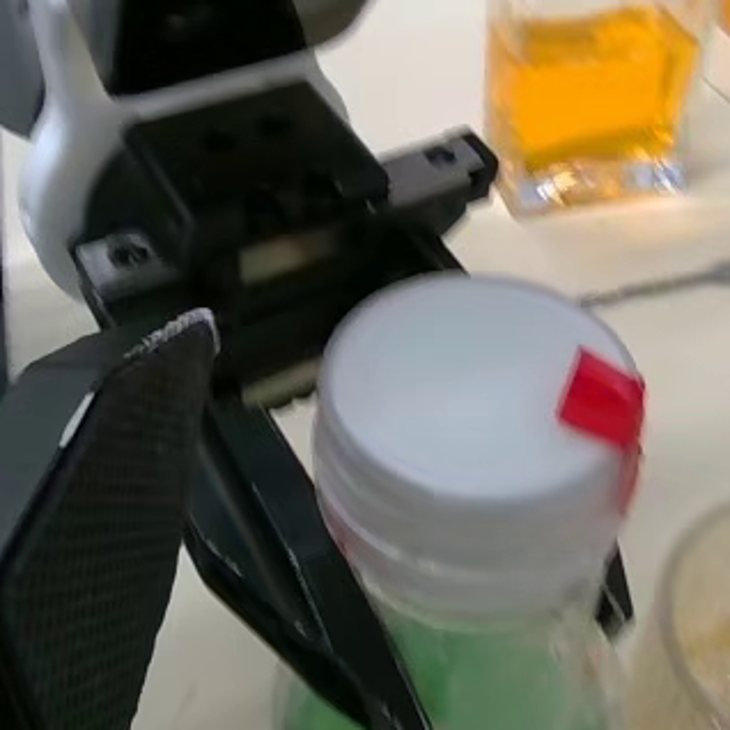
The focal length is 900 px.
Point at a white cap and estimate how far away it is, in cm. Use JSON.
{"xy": [467, 501], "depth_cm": 9.7}
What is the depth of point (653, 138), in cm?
43.0
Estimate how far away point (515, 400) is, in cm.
10.7
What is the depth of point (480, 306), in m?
0.120
